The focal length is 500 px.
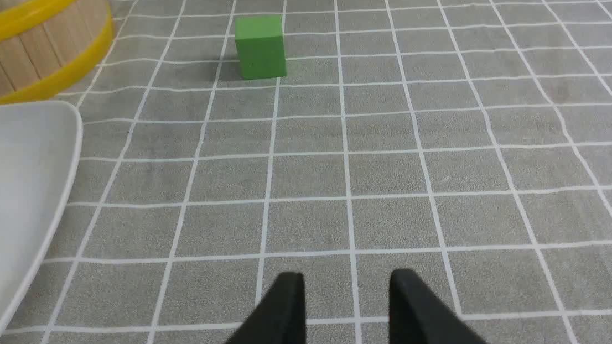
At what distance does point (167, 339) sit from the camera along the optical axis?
0.784 ft

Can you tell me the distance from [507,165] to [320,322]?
158 millimetres

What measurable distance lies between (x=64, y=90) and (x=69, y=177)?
5.35 inches

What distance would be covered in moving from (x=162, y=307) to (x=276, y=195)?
0.091 m

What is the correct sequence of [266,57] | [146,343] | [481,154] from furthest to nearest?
[266,57]
[481,154]
[146,343]

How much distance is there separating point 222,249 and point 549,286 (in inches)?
6.71

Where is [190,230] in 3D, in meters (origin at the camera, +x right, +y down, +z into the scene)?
(-0.066, 0.033, 0.287)

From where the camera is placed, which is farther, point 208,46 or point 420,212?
point 208,46

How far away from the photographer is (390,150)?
12.92 inches

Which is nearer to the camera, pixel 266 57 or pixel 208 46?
pixel 266 57

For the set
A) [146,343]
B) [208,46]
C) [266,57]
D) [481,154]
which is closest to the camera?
[146,343]

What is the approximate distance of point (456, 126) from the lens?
0.343 metres

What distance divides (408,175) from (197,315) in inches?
5.87

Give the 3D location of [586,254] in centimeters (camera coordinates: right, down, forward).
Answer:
(14.7, 4.3, 25.9)

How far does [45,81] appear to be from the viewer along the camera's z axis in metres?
0.383

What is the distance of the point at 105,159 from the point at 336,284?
0.180 meters

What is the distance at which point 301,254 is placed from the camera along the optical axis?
0.887 ft

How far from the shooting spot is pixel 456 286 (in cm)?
25.0

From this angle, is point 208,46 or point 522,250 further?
point 208,46

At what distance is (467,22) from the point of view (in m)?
0.448

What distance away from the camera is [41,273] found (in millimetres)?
270

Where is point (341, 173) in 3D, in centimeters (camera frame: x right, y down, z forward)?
(2.3, 0.1, 31.5)

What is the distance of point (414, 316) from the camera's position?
9.0cm
